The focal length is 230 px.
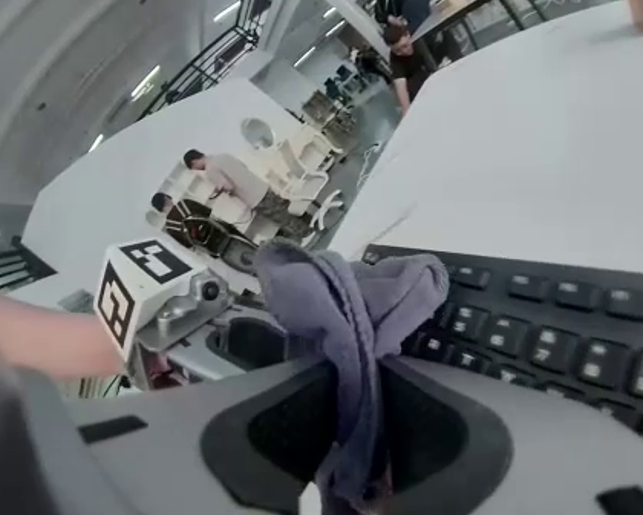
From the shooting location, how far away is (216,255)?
2324 mm

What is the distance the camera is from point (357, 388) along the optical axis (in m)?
0.098

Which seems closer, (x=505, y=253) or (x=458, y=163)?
(x=505, y=253)

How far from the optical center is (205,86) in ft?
14.749

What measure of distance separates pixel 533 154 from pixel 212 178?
2463 mm

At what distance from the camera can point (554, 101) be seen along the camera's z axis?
10.5 cm

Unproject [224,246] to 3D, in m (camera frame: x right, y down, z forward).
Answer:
(-0.997, -0.110, 2.341)

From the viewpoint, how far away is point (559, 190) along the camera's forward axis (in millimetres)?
89

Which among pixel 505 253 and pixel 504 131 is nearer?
pixel 505 253

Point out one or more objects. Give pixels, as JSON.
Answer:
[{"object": "cloth", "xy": [348, 304]}]

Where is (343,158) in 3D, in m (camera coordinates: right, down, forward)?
(0.307, -1.512, 3.342)

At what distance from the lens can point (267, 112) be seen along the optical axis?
3525mm

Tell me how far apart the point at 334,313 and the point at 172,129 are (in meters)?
4.078

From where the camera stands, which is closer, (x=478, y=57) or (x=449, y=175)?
(x=449, y=175)

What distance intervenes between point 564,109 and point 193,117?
4.176m

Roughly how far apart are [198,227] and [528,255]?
2522 mm

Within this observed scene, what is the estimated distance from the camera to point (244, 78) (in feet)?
10.952

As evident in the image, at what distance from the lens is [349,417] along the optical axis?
101mm
